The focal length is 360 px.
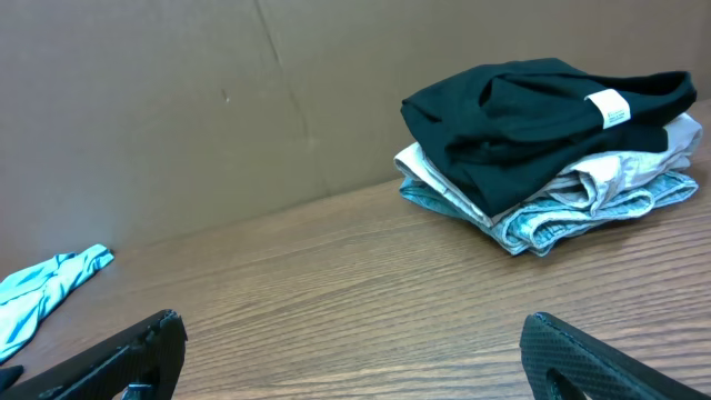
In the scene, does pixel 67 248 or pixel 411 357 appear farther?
pixel 67 248

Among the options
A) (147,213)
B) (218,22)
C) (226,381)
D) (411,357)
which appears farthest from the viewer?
(147,213)

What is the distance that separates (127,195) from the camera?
0.671 metres

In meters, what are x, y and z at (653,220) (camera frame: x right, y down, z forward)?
(0.298, 0.022, 0.352)

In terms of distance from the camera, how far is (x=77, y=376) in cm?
6.0

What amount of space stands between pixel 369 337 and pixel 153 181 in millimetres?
518

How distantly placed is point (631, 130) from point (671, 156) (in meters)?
0.057

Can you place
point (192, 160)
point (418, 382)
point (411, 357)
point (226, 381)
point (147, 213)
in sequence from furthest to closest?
point (147, 213), point (192, 160), point (226, 381), point (411, 357), point (418, 382)

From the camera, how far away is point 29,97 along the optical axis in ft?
1.895

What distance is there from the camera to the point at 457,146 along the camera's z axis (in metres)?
0.351

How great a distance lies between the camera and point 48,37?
1.733ft

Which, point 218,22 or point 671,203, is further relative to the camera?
point 218,22

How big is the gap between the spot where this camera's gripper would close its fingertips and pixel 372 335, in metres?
0.261

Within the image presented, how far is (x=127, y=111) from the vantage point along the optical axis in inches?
23.08

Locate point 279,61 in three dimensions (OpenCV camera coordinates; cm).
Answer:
(-11.0, -20.6, 54.1)

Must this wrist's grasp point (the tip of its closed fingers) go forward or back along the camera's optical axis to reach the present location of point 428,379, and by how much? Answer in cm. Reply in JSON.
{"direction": "forward", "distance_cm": 18.5}

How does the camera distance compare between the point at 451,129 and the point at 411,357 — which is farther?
the point at 451,129

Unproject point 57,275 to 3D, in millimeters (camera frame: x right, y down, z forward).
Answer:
(-572, 148, 691)

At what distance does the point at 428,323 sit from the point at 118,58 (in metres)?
0.577

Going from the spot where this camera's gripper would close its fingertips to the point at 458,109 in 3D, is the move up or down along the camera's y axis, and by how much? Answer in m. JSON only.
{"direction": "up", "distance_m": 0.125}

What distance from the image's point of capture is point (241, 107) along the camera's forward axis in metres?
0.579

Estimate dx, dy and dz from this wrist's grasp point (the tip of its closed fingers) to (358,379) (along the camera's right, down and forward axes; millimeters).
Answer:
(5, 117, 206)

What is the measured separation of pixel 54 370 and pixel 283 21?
1.756ft

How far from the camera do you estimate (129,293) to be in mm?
568

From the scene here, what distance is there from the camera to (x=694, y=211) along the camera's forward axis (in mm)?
346

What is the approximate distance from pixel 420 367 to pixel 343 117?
403 millimetres

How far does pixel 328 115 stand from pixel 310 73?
6.9cm
